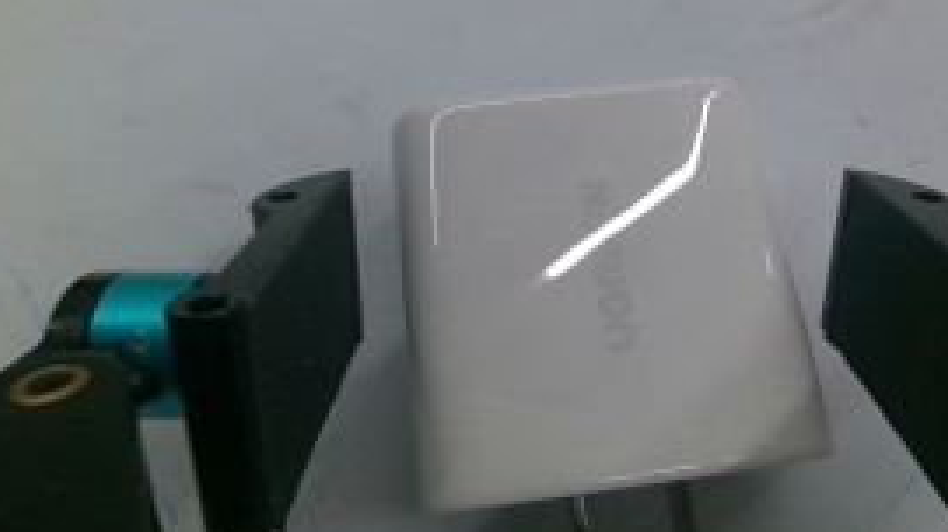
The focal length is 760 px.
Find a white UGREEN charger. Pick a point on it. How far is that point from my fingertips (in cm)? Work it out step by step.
Where the fingertips would meet: pixel (593, 267), depth: about 11.4 cm
White UGREEN charger: pixel (606, 334), depth: about 7.8 cm
Ahead = object depth - fingertip depth = 7.8 - 11.4 = -3.6 cm
Right of the fingertips: about -0.2 cm
Down from the fingertips: about 0.5 cm
Straight-line distance = sqrt(ahead^2 + right^2 + down^2) = sqrt((-3.6)^2 + (-0.2)^2 + 0.5^2) = 3.6 cm
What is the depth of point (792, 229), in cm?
12.0
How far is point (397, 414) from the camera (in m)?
0.11
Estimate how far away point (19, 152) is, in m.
0.12
